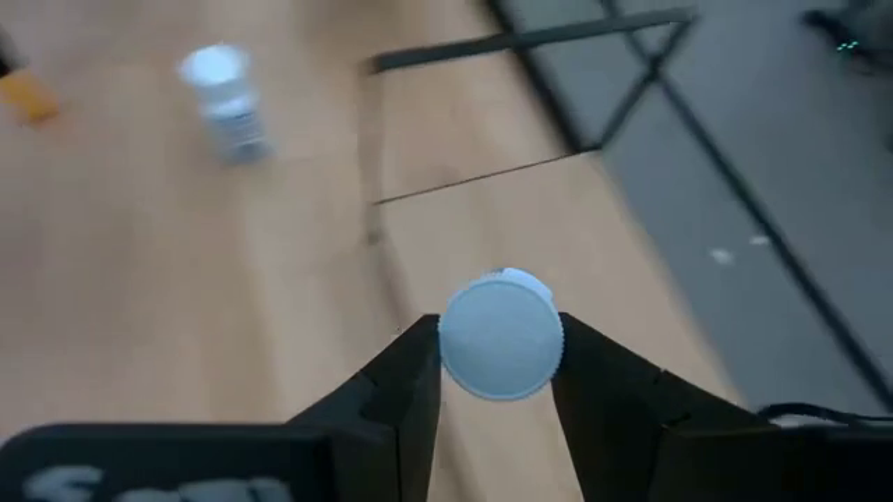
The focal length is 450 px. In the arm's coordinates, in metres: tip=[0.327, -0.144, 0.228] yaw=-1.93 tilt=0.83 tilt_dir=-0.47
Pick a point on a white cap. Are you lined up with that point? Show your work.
White cap: at (501, 335)
Where the gripper would land if lowered vertically: (492, 329)
Gap right in the image ≈ -0.001 m
Gap up in the image ≈ -0.006 m
Image right, in the arm's axes = (cos(yaw), sin(yaw)) = (cos(-1.93), sin(-1.93)) = (-0.352, -0.936)
Image up, in the arm's axes = (-sin(yaw), cos(yaw)) = (0.936, -0.352)
Move = gap right × image right + gap up × image up = -0.001 × (-0.352, -0.936) + (-0.006) × (0.936, -0.352) = (-0.005, 0.003) m
Target = tip + move = (0.327, -0.144) + (-0.005, 0.003) = (0.322, -0.141) m
Distance to move = √((-0.005)² + 0.003²) = 0.006 m
Lined up (within 0.02 m)? 0.006 < 0.02, so yes
